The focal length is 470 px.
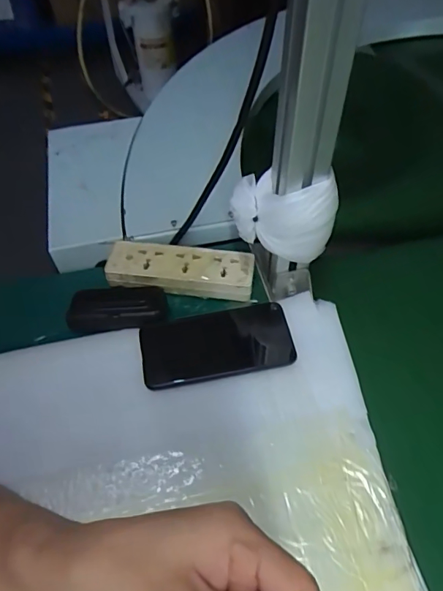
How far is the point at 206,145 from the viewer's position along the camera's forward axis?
0.80 m

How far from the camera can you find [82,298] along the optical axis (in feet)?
1.71

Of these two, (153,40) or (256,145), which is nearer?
(256,145)

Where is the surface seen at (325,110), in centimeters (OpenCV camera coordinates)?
(8.2, -14.4, 36.5)

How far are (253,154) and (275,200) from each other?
1.007ft

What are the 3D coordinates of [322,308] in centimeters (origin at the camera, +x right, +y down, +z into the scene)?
(11.1, 1.4, 50.9)

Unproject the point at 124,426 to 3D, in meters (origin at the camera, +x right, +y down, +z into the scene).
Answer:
(-0.096, 0.129, 0.460)

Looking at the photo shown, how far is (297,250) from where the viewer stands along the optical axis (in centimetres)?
45.5

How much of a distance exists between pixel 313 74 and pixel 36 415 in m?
0.39

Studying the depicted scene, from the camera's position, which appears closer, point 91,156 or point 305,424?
point 305,424

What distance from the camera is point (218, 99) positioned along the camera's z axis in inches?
31.20

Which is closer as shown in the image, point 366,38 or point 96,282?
point 96,282

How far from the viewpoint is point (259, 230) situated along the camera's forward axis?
453 mm

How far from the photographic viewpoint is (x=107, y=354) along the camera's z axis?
49.4 centimetres

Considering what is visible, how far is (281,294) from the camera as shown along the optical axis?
53.2cm

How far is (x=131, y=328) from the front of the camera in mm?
508

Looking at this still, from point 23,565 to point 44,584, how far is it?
0.058 feet

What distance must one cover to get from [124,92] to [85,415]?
6.960ft

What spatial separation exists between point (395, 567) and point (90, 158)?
631 mm

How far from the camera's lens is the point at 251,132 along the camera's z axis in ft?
2.16

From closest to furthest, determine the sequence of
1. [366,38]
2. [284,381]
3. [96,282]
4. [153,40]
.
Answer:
[284,381] → [96,282] → [366,38] → [153,40]

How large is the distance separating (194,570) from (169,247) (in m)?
0.40

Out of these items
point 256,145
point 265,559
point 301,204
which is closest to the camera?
point 265,559
